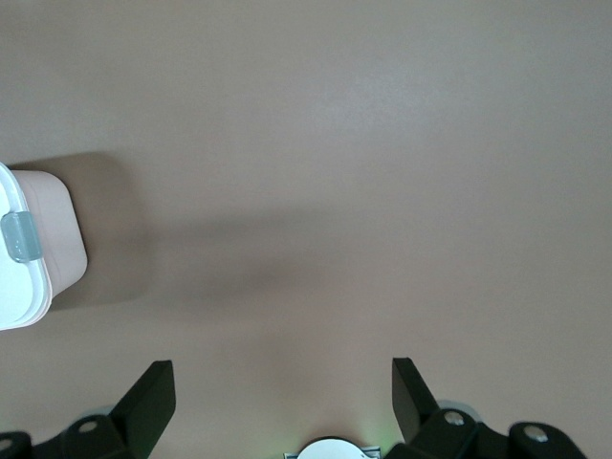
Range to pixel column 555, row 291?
630 mm.
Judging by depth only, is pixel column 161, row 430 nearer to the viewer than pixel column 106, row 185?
Yep.
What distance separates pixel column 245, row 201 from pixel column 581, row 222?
556 mm.
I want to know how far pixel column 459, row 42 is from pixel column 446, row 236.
300 mm.
